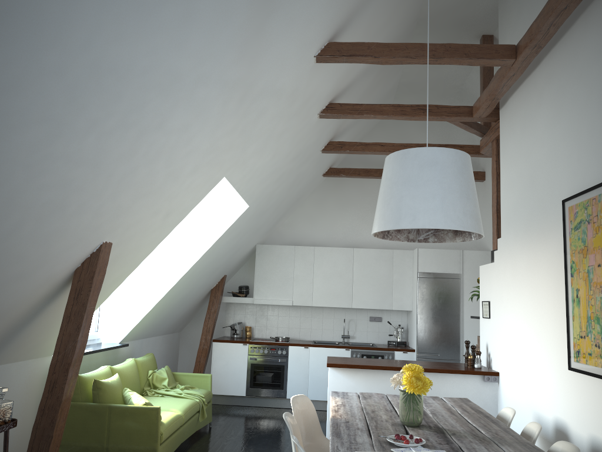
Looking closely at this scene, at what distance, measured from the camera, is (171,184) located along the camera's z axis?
12.8ft

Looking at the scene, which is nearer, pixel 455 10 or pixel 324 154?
pixel 455 10

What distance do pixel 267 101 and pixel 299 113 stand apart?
90 cm

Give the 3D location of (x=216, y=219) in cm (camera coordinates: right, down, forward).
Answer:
(-99, -7, 609)

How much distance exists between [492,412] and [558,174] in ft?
8.20

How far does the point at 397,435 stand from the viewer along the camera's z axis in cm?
280

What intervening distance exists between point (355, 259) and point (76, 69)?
20.0 feet

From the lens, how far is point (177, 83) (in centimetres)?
293

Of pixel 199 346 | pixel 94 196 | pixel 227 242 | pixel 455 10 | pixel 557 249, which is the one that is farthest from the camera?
pixel 199 346

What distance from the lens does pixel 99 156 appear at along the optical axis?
284 cm

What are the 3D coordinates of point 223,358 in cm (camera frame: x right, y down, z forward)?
(-112, 191, 754)

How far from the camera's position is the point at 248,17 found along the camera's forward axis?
9.91 ft

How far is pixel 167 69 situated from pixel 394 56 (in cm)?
214

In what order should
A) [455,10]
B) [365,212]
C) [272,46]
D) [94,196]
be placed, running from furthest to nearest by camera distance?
[365,212]
[455,10]
[272,46]
[94,196]

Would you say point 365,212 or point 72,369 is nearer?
point 72,369

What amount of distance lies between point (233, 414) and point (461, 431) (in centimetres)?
443

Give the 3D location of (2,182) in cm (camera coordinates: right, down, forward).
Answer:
(-136, -20, 238)

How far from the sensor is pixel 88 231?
3383mm

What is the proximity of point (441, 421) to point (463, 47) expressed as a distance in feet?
9.35

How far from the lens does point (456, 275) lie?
7.50 meters

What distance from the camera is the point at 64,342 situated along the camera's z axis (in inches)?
141

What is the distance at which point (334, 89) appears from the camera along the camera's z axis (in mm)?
5402

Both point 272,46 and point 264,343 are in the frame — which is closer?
point 272,46
